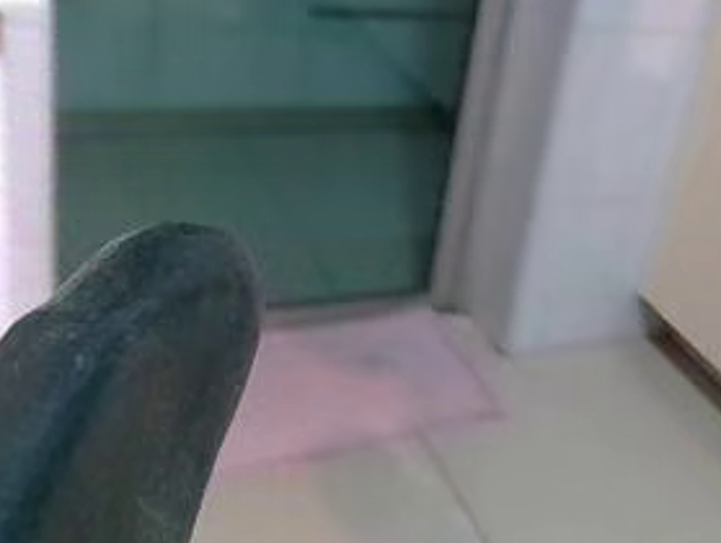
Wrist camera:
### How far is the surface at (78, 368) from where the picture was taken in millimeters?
72 millimetres.

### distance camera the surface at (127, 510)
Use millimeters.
74 millimetres.

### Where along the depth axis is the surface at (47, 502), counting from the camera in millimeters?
64 millimetres.

